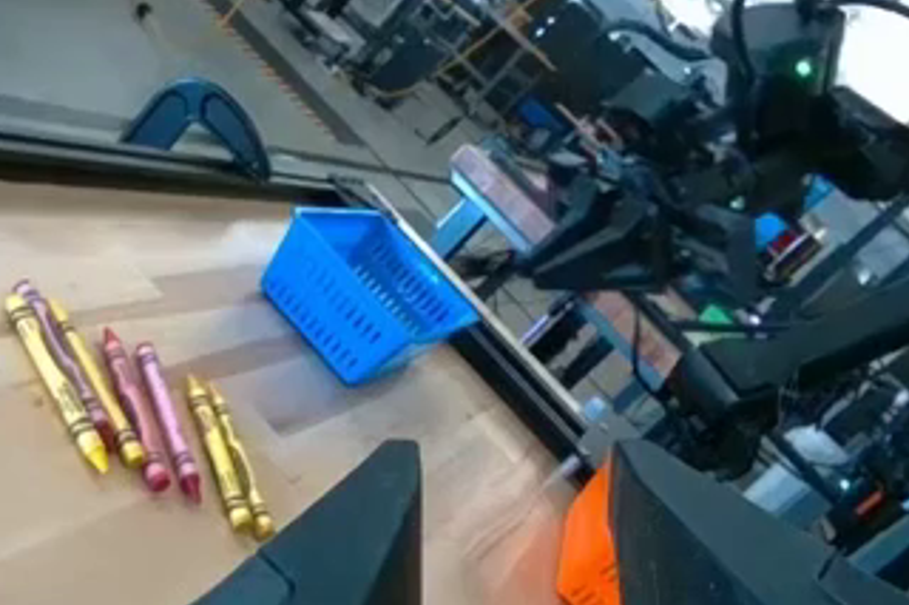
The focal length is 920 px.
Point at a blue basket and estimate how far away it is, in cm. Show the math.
Position in the image: (353, 282)
Endpoints: (294, 217), (416, 352)
Size in the image = sqrt((416 - 294)**2 + (352 - 217)**2) = 182 px
Real size ~ 10.8 cm
Depth = focal length * real size / size in the image = 920 * 10.8 / 182 = 54.6 cm
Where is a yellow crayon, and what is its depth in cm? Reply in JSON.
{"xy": [18, 308], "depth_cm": 38.0}
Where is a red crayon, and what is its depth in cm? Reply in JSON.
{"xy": [126, 379], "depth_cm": 39.7}
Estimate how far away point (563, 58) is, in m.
4.453
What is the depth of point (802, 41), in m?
0.528
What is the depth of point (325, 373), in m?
0.560
